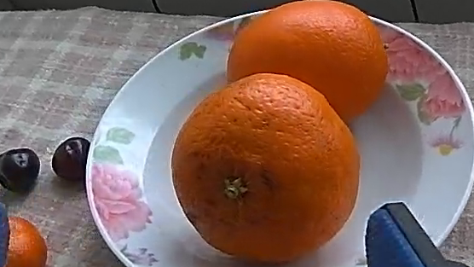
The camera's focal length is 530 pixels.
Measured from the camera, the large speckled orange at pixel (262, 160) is 0.175 metres away.
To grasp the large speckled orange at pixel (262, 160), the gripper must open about 0.067 metres.
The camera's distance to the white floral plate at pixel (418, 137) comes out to 0.222 metres.
